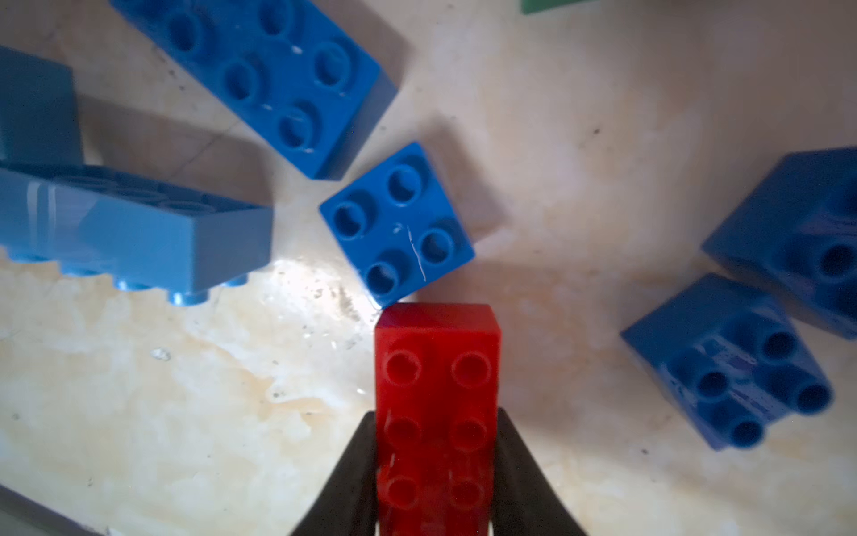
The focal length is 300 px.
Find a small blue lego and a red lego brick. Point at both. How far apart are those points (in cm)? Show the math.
Small blue lego: pixel (724, 352), depth ≈ 7.8 cm
Red lego brick: pixel (435, 341), depth ≈ 7.5 cm
Difference in the image plane ≈ 7.5 cm
Depth difference = 7.8 - 7.5 = 0.3 cm
Straight-line distance = √(difference in the image plane² + depth difference²) = √(7.5² + 0.3²) = 7.5 cm
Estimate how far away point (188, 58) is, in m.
0.074
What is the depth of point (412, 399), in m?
0.077
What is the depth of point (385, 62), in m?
0.090
